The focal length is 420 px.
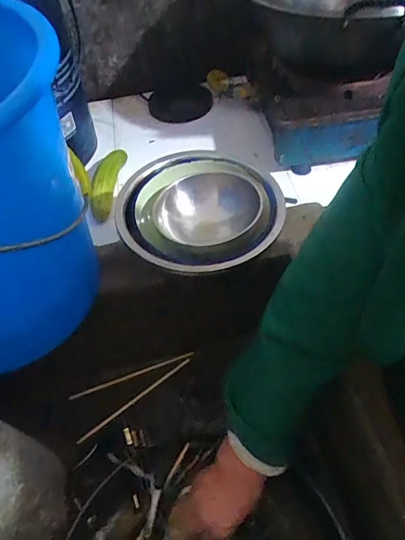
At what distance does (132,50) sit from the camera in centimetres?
87.2

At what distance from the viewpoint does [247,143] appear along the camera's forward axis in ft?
2.572

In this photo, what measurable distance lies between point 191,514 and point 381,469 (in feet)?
0.823

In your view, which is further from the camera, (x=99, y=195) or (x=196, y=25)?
(x=196, y=25)

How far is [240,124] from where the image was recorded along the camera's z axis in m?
0.813

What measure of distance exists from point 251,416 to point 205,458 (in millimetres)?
181

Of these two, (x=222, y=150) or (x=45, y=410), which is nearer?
(x=45, y=410)

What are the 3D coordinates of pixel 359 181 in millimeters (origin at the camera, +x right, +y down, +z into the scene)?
(126, -71, 338)

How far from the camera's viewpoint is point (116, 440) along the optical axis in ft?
2.050

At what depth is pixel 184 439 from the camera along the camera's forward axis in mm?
590

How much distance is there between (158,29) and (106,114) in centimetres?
20.4

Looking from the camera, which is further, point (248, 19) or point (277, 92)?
point (248, 19)

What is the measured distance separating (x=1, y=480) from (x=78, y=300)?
0.191 meters

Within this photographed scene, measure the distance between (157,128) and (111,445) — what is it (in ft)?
1.900

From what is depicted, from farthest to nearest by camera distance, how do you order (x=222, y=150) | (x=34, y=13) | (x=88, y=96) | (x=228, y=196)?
(x=88, y=96)
(x=222, y=150)
(x=228, y=196)
(x=34, y=13)

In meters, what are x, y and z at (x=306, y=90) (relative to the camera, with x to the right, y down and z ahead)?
(0.164, -0.283, 0.659)

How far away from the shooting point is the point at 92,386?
0.694 metres

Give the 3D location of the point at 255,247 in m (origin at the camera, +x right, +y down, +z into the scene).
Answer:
(0.059, -0.025, 0.475)

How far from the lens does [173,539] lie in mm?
528

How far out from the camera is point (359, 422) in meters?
0.427

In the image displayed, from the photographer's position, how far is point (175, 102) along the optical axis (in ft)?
3.088

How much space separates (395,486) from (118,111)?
81.9cm

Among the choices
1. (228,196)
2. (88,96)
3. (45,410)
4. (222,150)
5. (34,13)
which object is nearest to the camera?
(34,13)
